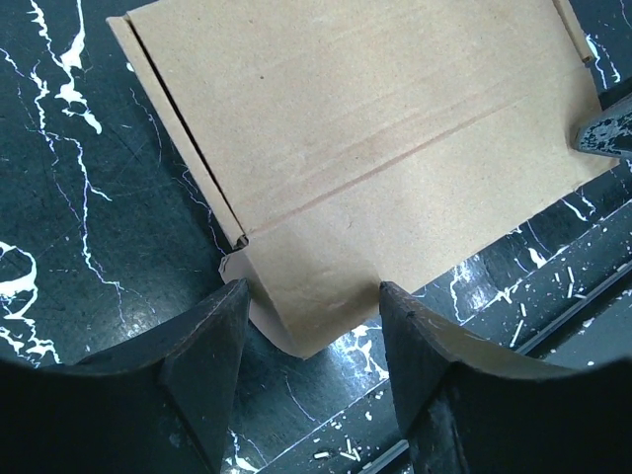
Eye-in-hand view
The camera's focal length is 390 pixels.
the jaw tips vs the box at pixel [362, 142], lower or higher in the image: Lower.
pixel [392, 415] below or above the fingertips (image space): Below.
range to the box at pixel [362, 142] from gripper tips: 6 centimeters.
